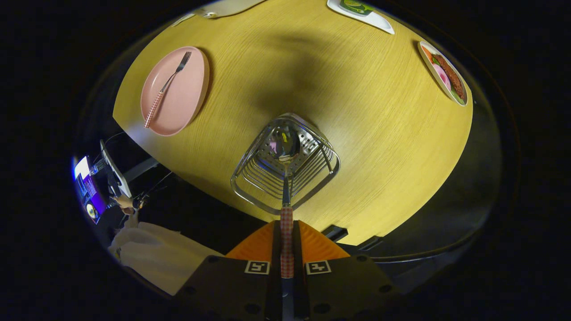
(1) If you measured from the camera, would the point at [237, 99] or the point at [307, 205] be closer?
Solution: The point at [237, 99].
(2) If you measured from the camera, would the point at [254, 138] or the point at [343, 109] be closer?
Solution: The point at [343, 109].
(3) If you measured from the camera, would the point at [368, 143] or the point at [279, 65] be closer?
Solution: The point at [279, 65].
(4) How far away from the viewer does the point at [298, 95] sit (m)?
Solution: 0.179 m.
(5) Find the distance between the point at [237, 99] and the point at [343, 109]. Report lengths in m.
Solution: 0.154 m.
